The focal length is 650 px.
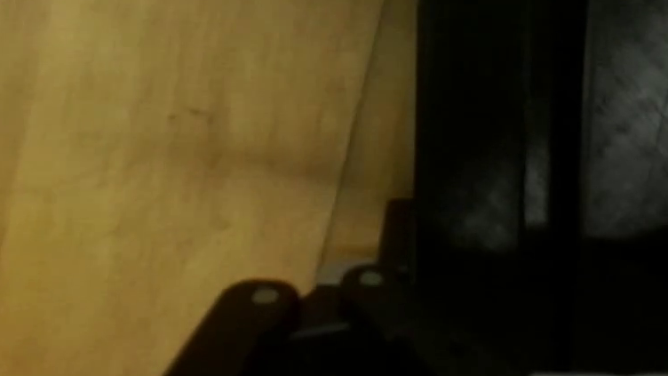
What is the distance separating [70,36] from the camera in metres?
0.163

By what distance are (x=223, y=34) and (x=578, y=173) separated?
0.090m

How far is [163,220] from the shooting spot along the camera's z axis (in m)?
0.170

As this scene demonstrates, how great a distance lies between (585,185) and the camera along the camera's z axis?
0.140m

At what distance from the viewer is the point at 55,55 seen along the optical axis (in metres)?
0.164

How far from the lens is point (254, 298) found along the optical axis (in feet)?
0.379

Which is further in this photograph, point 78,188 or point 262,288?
point 78,188

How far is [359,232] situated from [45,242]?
76 mm

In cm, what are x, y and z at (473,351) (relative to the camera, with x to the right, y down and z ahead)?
(2.0, 2.3, 9.3)

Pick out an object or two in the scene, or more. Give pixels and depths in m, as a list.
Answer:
- bar (629, 99): 0.135 m

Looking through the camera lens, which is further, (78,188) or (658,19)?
(78,188)

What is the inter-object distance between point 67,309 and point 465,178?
0.105m

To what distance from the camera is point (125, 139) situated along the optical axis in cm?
16.6

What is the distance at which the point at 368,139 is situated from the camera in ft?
0.536

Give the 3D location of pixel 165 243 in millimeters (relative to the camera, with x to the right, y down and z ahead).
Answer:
(-41, 13, 171)

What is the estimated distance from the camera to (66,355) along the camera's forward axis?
178mm

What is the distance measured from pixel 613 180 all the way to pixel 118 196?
0.118 metres

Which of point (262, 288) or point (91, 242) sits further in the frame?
point (91, 242)
